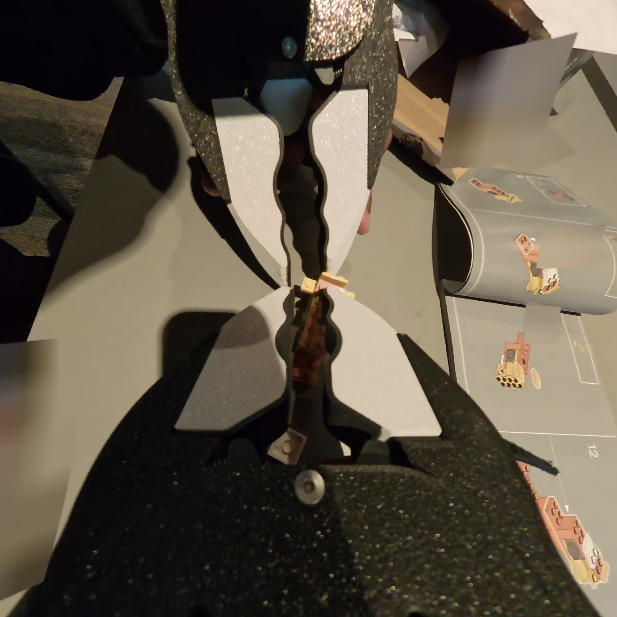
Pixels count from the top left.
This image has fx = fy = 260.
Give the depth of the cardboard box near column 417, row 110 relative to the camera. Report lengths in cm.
Approximately 26.4 cm.
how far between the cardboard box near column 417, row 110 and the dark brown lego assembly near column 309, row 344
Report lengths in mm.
Looks like 277 mm.
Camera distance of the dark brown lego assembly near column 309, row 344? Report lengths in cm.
Roughly 14.1 cm from the viewpoint.
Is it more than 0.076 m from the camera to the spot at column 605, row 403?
Yes
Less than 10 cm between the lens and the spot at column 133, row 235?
No
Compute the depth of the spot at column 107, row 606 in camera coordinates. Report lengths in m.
That's 0.037 m.
